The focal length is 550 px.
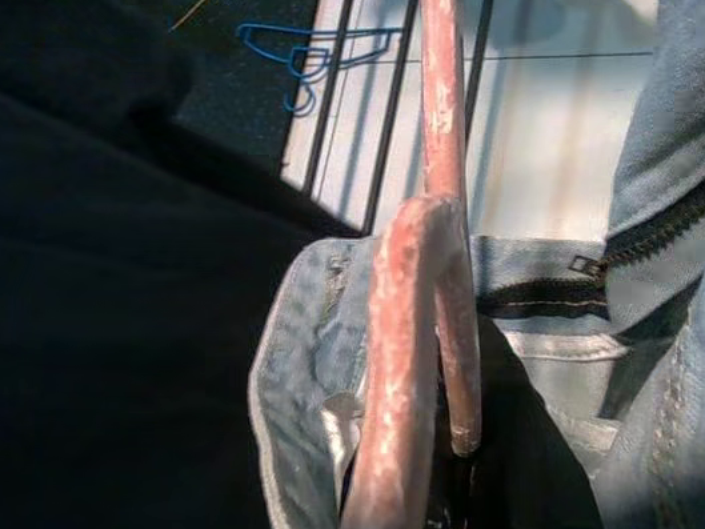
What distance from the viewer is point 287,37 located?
96.5 centimetres

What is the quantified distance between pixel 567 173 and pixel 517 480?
775 mm

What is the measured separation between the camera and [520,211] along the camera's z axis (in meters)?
0.78

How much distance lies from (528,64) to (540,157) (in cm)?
15.0

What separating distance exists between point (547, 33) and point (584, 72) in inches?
3.41

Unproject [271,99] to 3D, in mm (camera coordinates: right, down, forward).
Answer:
(-140, -286, 954)

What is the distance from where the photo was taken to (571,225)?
0.74 metres

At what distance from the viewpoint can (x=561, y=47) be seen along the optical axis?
0.80 meters

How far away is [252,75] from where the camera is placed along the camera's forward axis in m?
0.98

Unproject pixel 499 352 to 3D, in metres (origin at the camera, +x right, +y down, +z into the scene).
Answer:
(0.021, 0.013, 0.076)

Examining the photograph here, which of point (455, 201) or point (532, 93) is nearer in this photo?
point (455, 201)

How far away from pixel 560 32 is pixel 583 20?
0.04 metres

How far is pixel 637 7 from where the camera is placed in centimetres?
78.0

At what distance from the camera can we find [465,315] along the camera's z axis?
6.2 centimetres

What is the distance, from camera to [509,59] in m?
0.82

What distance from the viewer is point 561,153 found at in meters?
0.77

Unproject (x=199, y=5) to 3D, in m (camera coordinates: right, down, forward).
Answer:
(-0.290, -0.491, 1.056)

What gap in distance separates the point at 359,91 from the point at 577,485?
0.90m

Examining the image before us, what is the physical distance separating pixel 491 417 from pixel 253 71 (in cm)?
99.8
